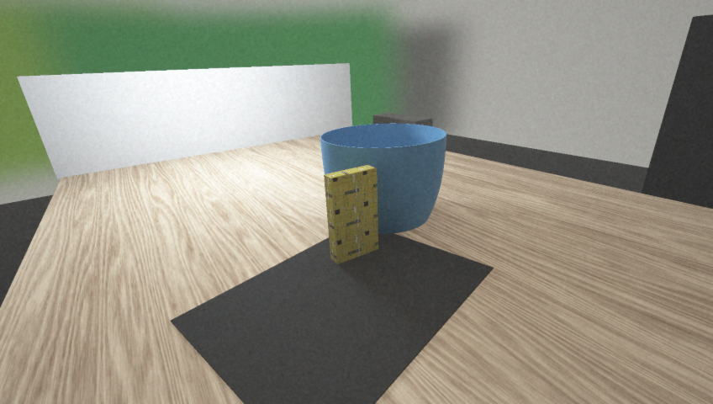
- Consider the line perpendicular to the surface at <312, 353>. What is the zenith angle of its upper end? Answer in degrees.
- Approximately 0 degrees.
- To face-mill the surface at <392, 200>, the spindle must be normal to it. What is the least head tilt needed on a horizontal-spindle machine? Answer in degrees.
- Approximately 8 degrees.
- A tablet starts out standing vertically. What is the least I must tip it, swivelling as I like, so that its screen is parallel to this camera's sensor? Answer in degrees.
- Approximately 22 degrees.
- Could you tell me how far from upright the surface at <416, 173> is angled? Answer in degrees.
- Approximately 3 degrees.
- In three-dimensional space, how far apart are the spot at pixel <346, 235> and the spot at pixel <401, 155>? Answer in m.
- Approximately 0.164 metres.
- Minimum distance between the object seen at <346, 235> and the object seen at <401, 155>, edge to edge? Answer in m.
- Approximately 0.016 metres.
